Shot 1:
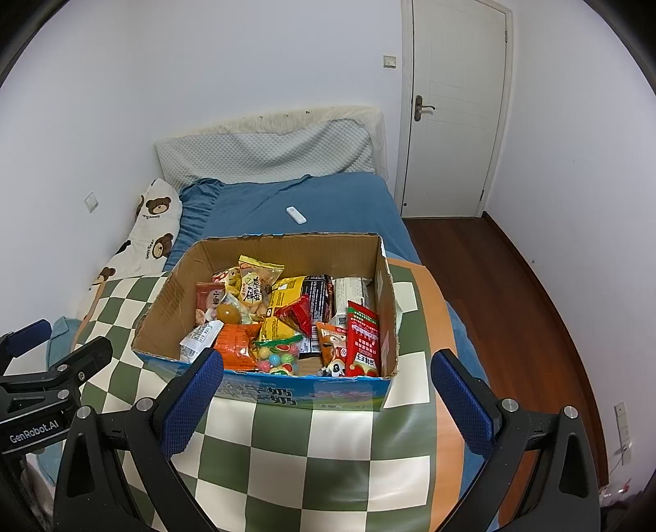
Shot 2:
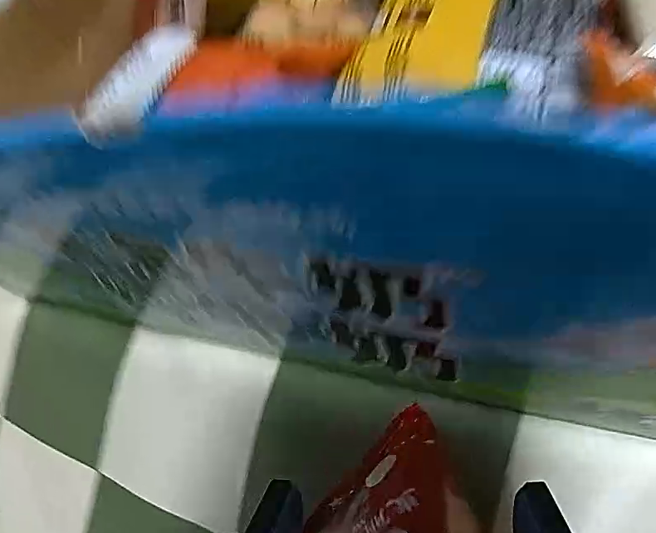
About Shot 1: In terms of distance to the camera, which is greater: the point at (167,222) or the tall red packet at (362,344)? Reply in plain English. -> The point at (167,222) is more distant.
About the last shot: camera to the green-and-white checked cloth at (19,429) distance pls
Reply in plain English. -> It's about 20.8 cm away.
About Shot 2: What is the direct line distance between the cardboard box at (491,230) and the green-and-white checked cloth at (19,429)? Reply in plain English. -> Close to 23.7 cm.
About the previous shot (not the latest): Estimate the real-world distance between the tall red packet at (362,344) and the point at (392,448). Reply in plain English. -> Estimated: 14.2 cm.
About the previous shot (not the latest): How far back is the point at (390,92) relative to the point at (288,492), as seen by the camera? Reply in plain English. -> By about 98.1 cm.
